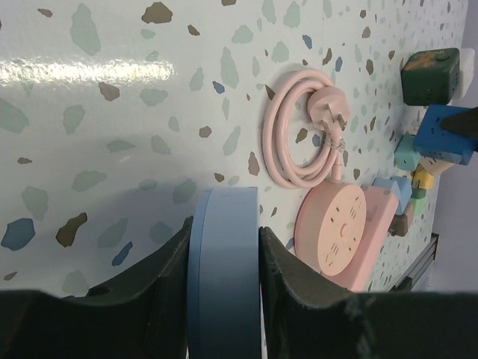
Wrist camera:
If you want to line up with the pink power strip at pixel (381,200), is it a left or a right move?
right
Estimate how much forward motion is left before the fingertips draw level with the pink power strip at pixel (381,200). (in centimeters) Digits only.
13.8
